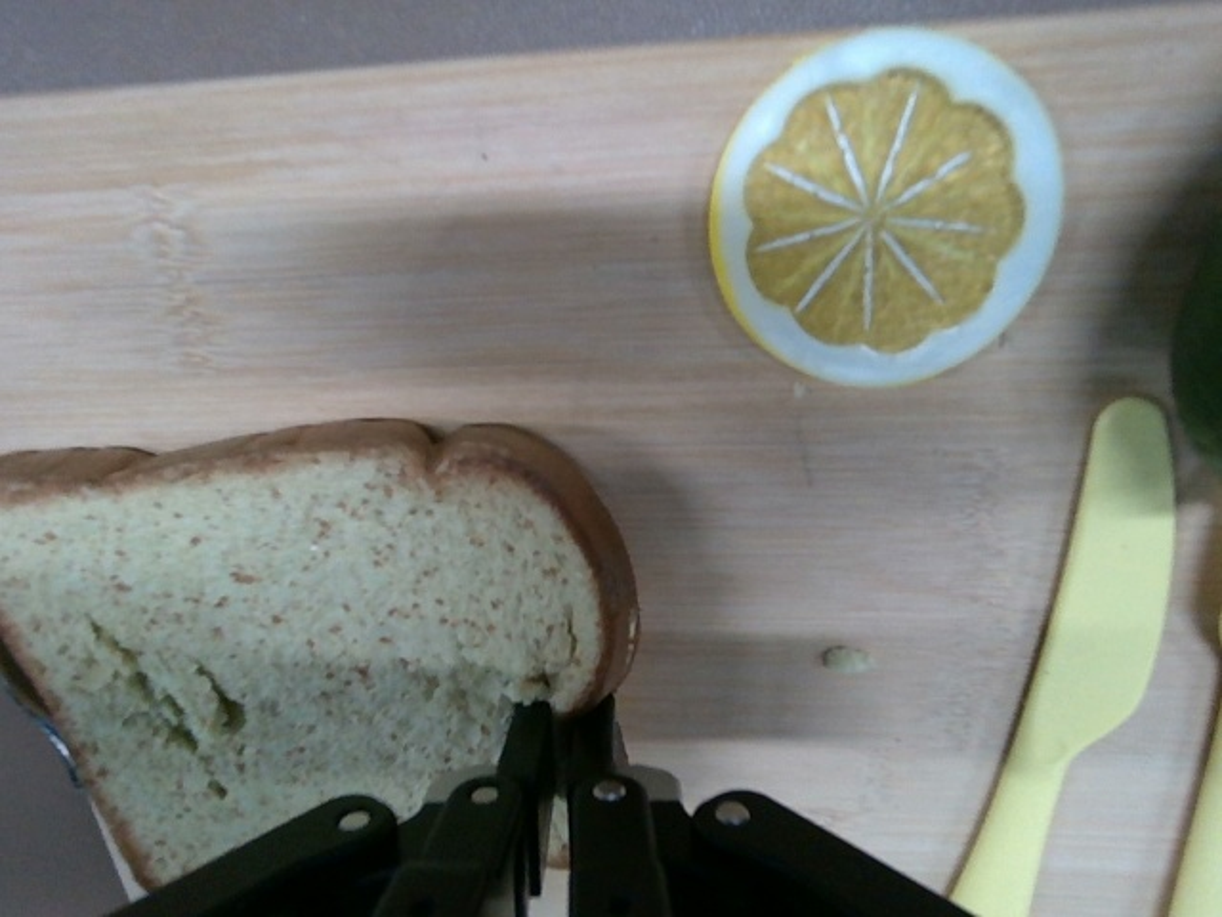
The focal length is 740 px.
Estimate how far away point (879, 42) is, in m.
0.118
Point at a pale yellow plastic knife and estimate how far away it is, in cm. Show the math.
Location: (1077, 650)
Edges: (1040, 650), (1147, 683)
Apparent size = sqrt((1147 - 1040)**2 + (683 - 650)**2) = 112 px
Actual size ~ 2.3 cm
Depth = focal length * actual size / apparent size = 740 * 2.3 / 112 = 15.2 cm
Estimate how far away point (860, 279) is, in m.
0.130
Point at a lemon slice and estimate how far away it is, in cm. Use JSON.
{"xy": [886, 203], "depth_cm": 12.6}
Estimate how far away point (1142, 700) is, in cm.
15.6
